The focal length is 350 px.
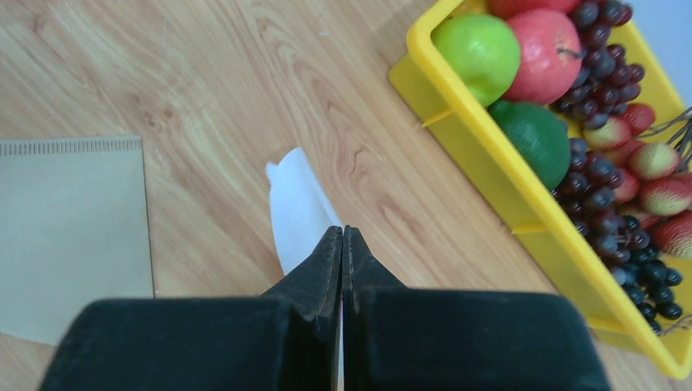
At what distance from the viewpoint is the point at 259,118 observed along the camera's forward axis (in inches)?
9.30

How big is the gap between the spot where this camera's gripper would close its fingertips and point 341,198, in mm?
105

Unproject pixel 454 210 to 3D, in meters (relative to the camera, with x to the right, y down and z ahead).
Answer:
(0.095, 0.014, 0.296)

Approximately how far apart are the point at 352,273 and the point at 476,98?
21.1cm

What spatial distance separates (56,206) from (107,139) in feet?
0.143

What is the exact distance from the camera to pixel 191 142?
216 mm

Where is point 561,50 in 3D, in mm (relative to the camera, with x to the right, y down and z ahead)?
(174, -114, 274)

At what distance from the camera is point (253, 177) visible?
0.229 meters

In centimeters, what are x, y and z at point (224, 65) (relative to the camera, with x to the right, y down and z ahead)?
(-7.9, -8.5, 23.1)

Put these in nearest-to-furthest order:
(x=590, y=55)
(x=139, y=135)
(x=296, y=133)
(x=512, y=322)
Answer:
(x=512, y=322) → (x=139, y=135) → (x=296, y=133) → (x=590, y=55)

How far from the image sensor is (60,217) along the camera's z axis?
0.182 m

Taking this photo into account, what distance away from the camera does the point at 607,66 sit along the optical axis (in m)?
0.324

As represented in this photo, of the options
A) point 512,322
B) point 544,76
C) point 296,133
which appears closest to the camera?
point 512,322

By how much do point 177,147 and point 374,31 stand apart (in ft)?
0.597

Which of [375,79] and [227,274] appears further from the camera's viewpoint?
[375,79]

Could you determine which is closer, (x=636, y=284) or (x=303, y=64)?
(x=303, y=64)

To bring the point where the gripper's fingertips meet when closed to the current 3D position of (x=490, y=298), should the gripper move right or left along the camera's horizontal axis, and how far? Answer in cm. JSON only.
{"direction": "right", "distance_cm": 2.0}

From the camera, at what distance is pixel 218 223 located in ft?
0.708

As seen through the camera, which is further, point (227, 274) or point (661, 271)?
point (661, 271)

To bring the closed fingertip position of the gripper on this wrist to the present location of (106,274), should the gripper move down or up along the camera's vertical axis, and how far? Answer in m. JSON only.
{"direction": "down", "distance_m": 0.026}

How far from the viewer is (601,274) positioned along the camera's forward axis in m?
0.265

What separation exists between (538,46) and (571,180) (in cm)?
11.7

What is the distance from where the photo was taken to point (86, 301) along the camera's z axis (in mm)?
181

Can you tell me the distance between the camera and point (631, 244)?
31.8cm

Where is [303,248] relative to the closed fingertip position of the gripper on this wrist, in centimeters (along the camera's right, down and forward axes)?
(-1.9, 1.8, 8.2)

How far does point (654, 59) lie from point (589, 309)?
0.259 m

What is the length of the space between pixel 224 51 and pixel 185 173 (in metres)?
0.087
